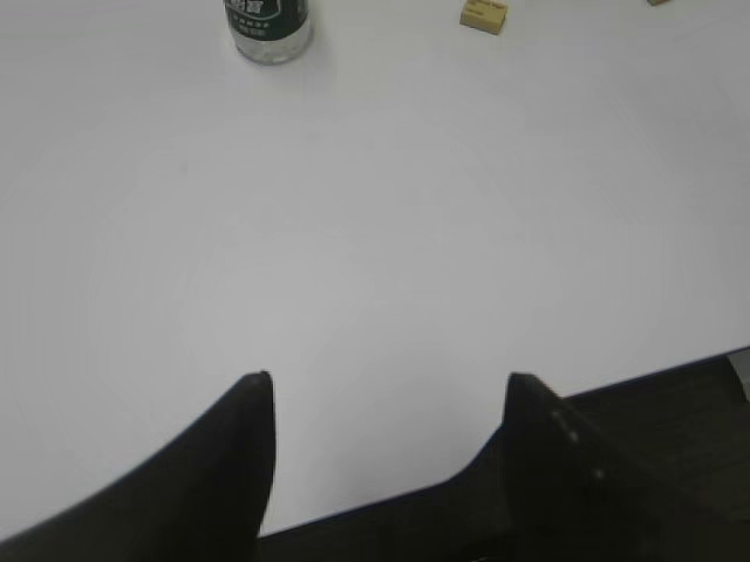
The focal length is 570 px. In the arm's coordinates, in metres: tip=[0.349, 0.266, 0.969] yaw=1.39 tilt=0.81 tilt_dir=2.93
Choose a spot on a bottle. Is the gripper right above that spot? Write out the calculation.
Bottle: pixel (272, 29)
Spot straight below the gripper: (369, 493)
Offset right in the image ≈ -0.071 m
Offset up in the image ≈ 0.293 m
Image right, in the arm's axes = (cos(yaw), sin(yaw)) = (cos(1.39), sin(1.39)) = (0.180, 0.984)
Image up, in the arm's axes = (-sin(yaw), cos(yaw)) = (-0.984, 0.180)
Move = offset right × image right + offset up × image up = -0.071 × (0.180, 0.984) + 0.293 × (-0.984, 0.180) = (-0.301, -0.017) m
New position = tip + move = (0.349, 0.266) + (-0.301, -0.017) = (0.048, 0.249) m
Distance to move = √((-0.301)² + (-0.017)²) = 0.301 m
Lined up (within 0.02 m)? 0.301 ≥ 0.02, so no
